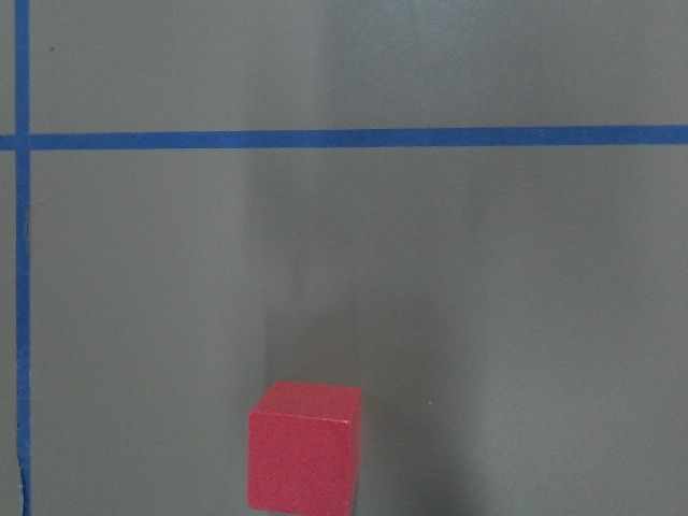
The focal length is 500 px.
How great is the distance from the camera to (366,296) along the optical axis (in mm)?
285

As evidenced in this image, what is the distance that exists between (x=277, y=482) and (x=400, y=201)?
0.159 meters

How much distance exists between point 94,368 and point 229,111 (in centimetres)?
18.0

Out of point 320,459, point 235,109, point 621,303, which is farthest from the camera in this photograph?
point 235,109

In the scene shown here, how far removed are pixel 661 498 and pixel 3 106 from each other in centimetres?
45.0

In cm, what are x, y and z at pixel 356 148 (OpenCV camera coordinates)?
(0.7, -6.1, 28.2)

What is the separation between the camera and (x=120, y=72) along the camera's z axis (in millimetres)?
299

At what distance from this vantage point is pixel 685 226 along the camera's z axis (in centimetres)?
26.0

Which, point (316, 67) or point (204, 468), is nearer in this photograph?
point (316, 67)

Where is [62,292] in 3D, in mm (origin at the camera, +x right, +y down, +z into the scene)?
(-176, 23, 311)

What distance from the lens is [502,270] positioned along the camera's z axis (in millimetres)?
274

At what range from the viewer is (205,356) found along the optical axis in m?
0.300

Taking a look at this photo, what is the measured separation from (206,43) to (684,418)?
0.338 metres

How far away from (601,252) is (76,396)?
0.323 m

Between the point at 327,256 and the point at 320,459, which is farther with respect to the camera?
the point at 327,256

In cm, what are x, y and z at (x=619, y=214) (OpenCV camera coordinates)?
(14.7, -2.2, 26.4)

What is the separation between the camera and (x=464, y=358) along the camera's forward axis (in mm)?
279

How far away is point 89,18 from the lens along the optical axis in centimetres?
30.0

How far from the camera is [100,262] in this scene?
30.6 cm

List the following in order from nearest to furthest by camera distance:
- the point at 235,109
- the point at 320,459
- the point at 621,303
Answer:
the point at 320,459, the point at 621,303, the point at 235,109

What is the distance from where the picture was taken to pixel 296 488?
23.7cm

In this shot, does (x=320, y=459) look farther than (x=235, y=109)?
No

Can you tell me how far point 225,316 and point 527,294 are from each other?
0.572 feet
